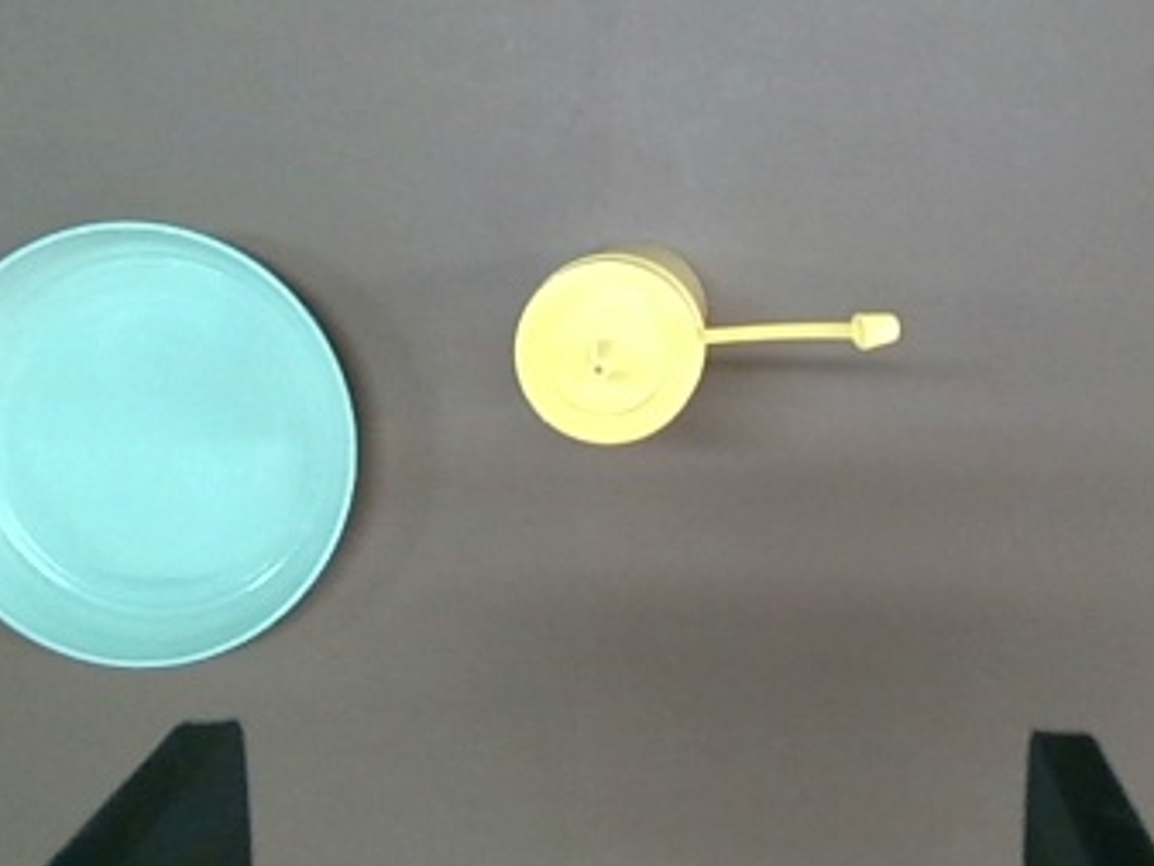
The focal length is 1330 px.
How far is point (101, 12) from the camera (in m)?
0.60
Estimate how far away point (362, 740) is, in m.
0.62
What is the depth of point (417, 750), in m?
0.62
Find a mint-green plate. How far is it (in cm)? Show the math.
Location: (135, 448)
Edges: (133, 225), (133, 664)
Apparent size = 664 - 225 = 439 px
True size ~ 19.7 cm
Distance = focal length * true size / apparent size = 1330 * 19.7 / 439 = 59.7 cm
